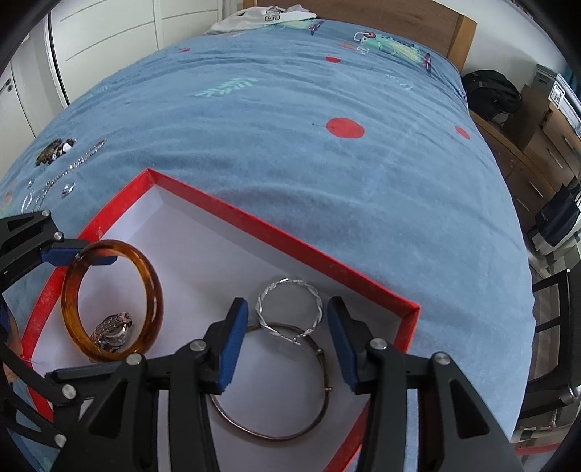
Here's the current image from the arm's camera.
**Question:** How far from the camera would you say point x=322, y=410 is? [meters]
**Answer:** The depth is 0.091 meters.

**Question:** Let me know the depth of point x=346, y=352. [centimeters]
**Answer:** Maybe 7.6 centimeters.

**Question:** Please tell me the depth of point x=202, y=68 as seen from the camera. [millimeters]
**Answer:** Estimated at 331 millimeters.

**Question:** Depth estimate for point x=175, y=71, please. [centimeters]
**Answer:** Roughly 33.2 centimeters from the viewpoint.

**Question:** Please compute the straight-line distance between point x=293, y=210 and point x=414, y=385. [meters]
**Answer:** It comes to 0.125 meters.

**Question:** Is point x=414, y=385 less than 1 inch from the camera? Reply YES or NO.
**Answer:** NO

